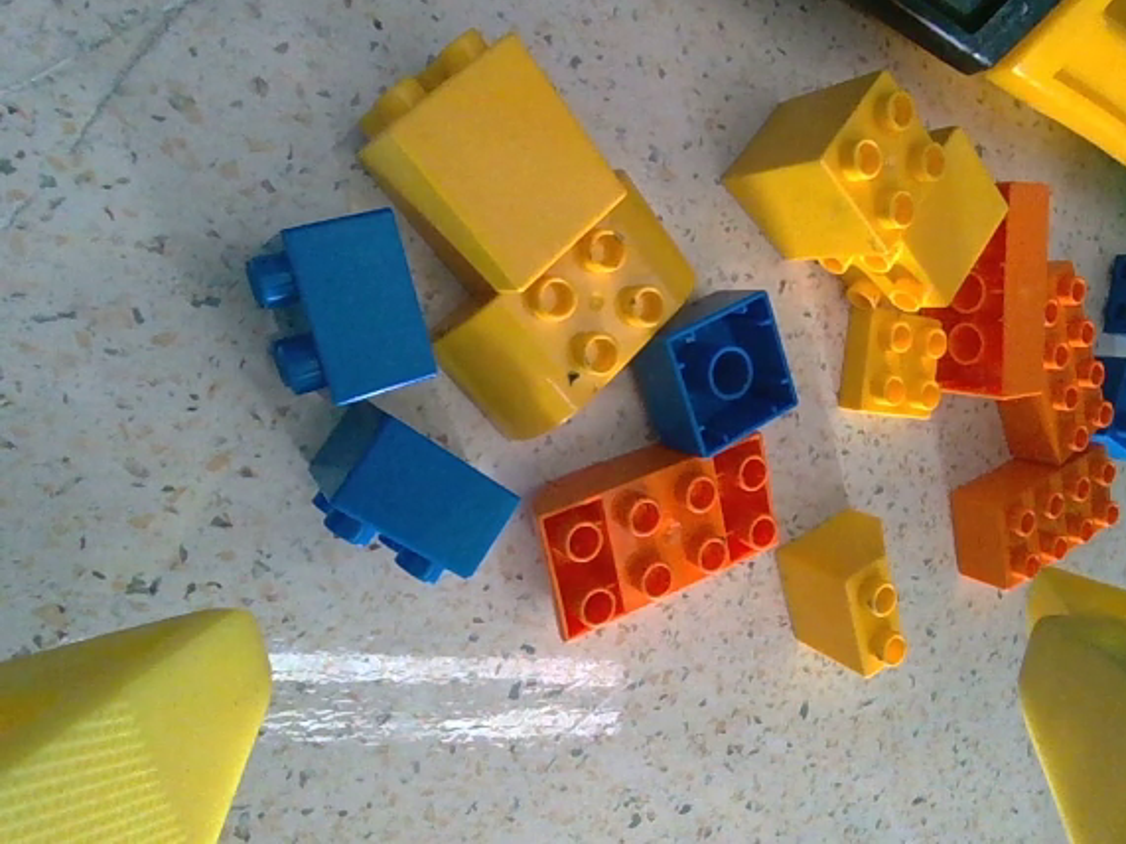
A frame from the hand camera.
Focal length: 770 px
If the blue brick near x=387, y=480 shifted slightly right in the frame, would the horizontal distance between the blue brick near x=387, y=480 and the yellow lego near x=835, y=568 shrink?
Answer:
yes
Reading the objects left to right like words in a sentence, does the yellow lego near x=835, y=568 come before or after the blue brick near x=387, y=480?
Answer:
after
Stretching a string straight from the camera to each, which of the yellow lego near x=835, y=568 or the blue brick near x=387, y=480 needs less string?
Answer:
the blue brick
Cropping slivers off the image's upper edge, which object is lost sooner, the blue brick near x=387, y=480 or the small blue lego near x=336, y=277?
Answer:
the small blue lego
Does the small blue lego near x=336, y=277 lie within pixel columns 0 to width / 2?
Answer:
yes
